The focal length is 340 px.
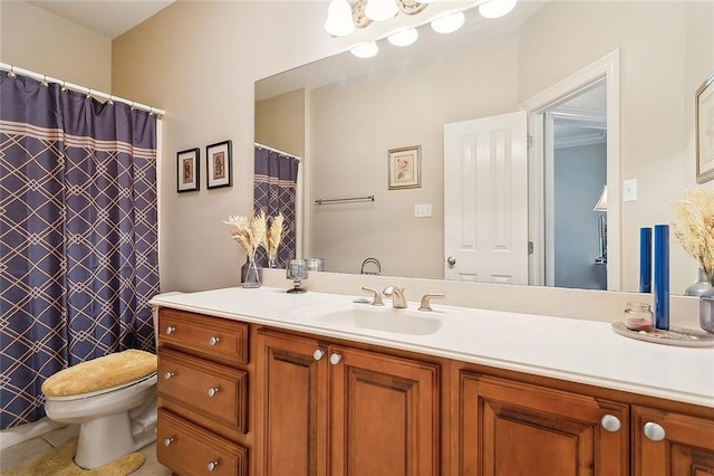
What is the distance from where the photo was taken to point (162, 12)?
8.03 ft

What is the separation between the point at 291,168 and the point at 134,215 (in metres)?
1.21

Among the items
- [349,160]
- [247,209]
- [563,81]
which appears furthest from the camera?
[247,209]

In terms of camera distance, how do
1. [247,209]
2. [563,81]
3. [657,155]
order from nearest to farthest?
[657,155]
[563,81]
[247,209]

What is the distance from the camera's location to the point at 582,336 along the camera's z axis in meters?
0.93

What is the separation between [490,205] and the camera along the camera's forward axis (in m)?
1.32

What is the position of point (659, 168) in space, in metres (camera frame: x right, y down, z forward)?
(0.89, -0.21, 1.01)

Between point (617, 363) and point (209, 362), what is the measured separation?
1.28m

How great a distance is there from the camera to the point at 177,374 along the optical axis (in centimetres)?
141

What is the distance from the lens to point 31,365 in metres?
1.85

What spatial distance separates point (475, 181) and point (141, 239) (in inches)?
83.8

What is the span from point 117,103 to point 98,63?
0.94 metres

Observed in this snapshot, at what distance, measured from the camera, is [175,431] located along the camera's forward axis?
4.64ft

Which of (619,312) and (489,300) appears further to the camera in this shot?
(489,300)

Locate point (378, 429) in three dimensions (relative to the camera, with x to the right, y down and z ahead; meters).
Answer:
(0.06, 0.52, 0.92)

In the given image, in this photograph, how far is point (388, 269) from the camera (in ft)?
5.04

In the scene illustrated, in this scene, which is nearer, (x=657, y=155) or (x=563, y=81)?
(x=657, y=155)

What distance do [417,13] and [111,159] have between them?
79.5 inches

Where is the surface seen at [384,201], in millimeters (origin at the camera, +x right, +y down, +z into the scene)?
(126, -167, 1575)

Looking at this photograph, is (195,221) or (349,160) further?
(195,221)

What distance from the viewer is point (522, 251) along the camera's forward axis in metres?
1.25

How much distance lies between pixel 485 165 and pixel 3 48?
3133 millimetres

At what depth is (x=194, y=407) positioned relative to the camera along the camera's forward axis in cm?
135
